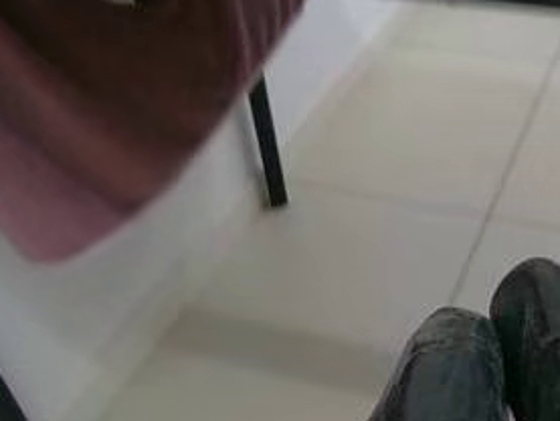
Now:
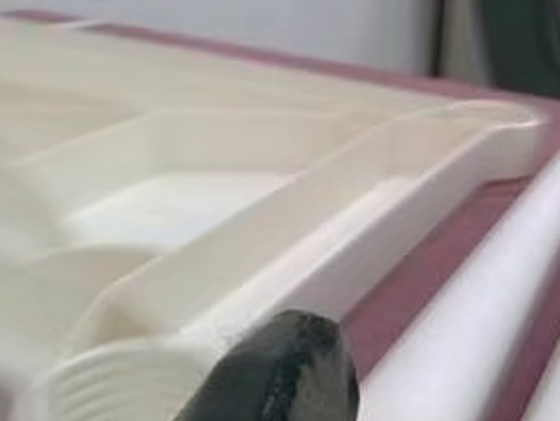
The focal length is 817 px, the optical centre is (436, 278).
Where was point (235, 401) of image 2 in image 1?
on the gripper
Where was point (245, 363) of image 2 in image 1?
on the gripper
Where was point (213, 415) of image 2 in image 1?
on the gripper
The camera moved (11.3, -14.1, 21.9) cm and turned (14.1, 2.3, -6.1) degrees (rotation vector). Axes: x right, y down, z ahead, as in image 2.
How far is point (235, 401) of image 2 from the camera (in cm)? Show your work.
Same point in image 1: it moves with the camera, so can't triangulate
Estimated depth ≈ 7.1 cm
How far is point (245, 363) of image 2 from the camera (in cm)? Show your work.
Same point in image 1: it moves with the camera, so can't triangulate
Estimated depth ≈ 7.8 cm
